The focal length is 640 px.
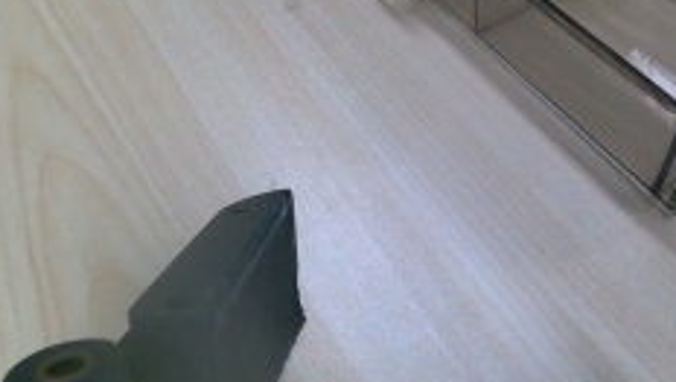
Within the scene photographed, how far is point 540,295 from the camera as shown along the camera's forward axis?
0.130 m

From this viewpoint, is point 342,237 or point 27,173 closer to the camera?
point 342,237

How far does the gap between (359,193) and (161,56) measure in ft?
0.261

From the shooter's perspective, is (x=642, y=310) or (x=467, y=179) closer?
(x=642, y=310)

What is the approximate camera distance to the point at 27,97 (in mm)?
191

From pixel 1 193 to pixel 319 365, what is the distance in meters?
0.094

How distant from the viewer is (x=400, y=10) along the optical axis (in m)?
0.193

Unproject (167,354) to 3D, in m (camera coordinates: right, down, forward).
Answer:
(-0.016, 0.016, 0.066)

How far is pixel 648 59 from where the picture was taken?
16.7 centimetres

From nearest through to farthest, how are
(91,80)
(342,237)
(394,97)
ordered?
(342,237), (394,97), (91,80)

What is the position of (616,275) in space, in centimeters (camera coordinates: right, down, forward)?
(6.0, 1.8, 13.1)

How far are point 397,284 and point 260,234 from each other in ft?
0.200

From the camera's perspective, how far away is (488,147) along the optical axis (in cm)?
15.7

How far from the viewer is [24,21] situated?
8.38 inches

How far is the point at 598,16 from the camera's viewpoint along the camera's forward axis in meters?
0.180

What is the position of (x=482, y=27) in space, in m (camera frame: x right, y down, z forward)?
(0.041, -0.046, 0.176)

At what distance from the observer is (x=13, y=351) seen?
0.142 metres

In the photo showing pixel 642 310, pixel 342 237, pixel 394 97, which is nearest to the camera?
pixel 642 310

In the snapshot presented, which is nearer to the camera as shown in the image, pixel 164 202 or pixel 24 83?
pixel 164 202

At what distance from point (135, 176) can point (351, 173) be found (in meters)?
0.054

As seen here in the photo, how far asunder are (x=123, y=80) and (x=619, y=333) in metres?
0.148

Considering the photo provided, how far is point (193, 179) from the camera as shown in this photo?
0.164m

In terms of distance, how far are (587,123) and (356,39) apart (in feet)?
0.237
